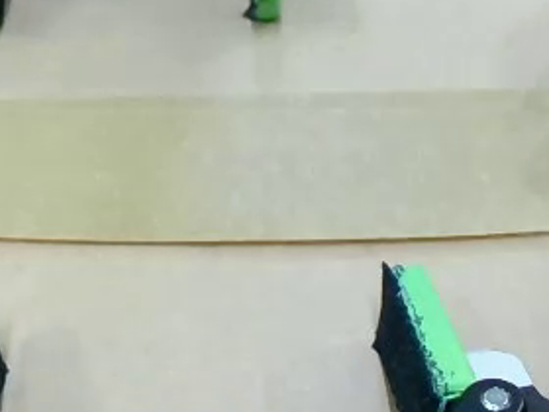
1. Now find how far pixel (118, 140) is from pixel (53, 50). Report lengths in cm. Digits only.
4.5
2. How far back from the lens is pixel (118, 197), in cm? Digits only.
18.0
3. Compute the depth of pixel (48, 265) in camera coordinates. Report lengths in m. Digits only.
0.167
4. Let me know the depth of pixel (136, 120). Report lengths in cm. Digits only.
19.5
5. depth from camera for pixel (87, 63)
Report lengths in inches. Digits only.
8.2
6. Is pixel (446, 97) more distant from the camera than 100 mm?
Yes.
